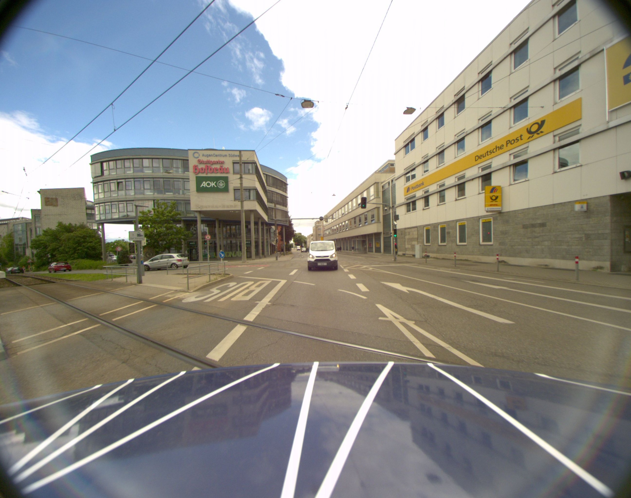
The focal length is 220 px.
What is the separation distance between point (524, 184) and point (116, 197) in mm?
49621

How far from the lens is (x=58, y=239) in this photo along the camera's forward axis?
4267cm

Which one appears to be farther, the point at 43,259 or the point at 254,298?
the point at 43,259

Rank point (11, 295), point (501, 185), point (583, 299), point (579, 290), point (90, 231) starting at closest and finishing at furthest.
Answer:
point (583, 299), point (579, 290), point (11, 295), point (501, 185), point (90, 231)

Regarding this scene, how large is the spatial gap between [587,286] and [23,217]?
12621cm

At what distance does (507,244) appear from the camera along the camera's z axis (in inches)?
562

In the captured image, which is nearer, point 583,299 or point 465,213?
point 583,299

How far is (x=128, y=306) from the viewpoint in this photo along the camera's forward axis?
7.15 m

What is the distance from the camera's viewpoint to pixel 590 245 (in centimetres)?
1034

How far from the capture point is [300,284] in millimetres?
10056

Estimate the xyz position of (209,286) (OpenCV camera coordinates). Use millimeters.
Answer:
(-4793, 1569, 9944)

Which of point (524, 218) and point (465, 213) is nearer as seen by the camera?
point (524, 218)

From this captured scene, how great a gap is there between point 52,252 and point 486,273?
68.0 metres

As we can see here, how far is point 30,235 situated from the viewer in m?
60.7

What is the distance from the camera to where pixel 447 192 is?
1956 cm

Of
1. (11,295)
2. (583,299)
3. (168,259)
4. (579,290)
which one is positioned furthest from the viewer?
(168,259)

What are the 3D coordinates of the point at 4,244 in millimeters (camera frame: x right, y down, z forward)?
(-102264, -2105, 72639)

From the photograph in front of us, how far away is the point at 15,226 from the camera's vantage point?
235 feet

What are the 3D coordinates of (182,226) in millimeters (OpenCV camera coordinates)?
(-21920, -4156, 36285)

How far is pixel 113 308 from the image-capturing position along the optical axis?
699 cm

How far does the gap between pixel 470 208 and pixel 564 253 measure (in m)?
6.65

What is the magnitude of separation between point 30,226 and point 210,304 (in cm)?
9265

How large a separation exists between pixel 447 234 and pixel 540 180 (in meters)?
7.84
